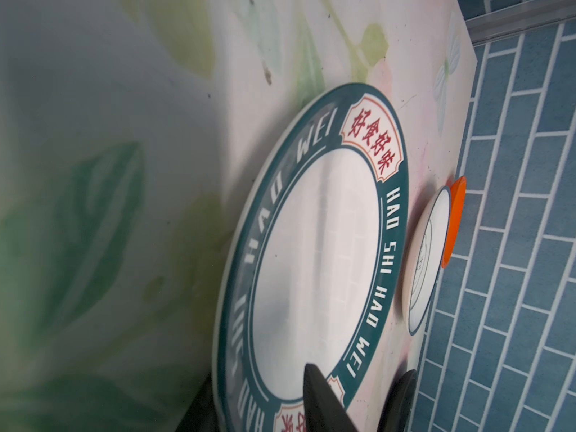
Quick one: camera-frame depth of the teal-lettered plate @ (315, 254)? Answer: Its depth is about 13.0 centimeters.
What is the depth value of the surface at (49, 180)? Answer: Estimated at 4.6 centimeters.
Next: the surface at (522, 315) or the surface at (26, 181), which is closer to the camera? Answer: The surface at (26, 181), by the look of it.
